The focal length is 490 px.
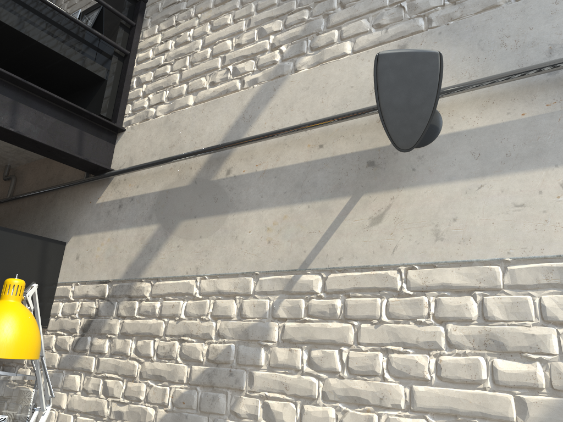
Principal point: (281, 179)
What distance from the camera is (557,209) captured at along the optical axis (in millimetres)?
1226

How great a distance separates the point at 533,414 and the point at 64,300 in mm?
2025

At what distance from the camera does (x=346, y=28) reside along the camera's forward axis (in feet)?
6.02

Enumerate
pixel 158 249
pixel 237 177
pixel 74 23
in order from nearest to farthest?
pixel 237 177, pixel 158 249, pixel 74 23

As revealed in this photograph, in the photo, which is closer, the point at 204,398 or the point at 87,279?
the point at 204,398

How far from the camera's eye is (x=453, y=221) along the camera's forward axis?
53.9 inches

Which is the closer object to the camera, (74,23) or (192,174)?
(192,174)

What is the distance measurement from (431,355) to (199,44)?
5.71ft

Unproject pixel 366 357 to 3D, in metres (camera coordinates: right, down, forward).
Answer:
(0.24, 0.51, 1.38)

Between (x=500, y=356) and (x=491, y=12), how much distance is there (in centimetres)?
101

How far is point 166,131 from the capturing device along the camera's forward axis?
228cm

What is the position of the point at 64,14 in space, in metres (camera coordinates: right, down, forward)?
(-1.04, -0.79, 2.34)

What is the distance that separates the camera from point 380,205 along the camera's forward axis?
151 cm

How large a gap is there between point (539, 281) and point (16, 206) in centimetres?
279

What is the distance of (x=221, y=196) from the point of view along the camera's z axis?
193 cm

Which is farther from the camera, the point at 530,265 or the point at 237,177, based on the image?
the point at 237,177

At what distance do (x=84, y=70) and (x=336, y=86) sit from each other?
4.62 feet

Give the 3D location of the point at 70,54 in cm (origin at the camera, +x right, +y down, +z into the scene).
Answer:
(-104, -62, 239)

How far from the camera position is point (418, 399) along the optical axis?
1.27 meters

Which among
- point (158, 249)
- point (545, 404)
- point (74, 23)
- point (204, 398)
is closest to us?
point (545, 404)

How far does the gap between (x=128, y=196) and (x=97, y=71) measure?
2.34 feet

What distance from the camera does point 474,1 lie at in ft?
5.11

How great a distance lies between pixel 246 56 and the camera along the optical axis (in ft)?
6.98
